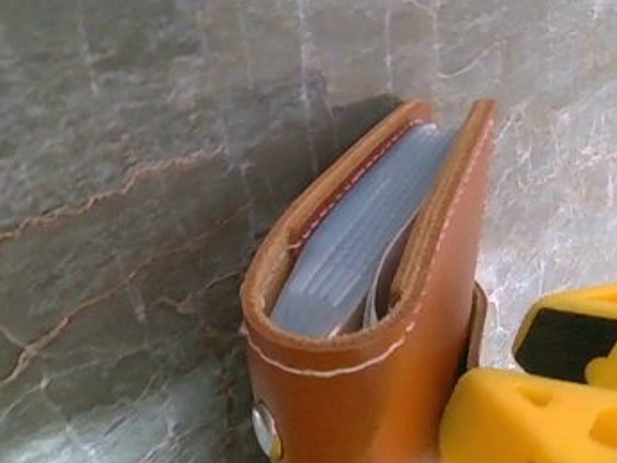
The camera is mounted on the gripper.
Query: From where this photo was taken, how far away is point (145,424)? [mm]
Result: It's roughly 108 millimetres from the lens.
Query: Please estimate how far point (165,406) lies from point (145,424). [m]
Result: Straight line: 0.004 metres.
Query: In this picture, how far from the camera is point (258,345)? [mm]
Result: Looks like 73 millimetres.
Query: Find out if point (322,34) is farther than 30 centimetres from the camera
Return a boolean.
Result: False
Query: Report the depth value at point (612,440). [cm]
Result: Looks like 9.8 centimetres.
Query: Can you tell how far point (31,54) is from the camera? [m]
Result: Its depth is about 0.081 metres.
